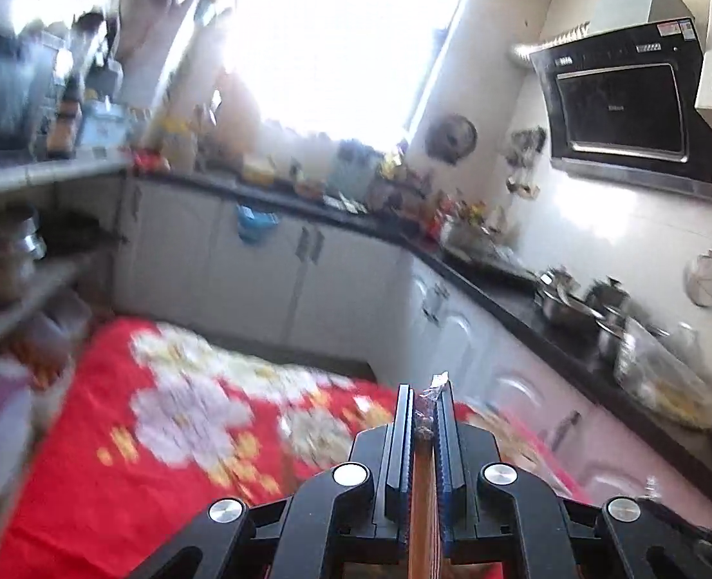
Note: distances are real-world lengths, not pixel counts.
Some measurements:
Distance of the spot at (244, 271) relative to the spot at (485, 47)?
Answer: Straight line: 1.92 meters.
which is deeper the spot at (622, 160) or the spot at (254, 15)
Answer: The spot at (254, 15).
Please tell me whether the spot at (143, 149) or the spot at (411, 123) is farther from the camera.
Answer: Looks like the spot at (411, 123).
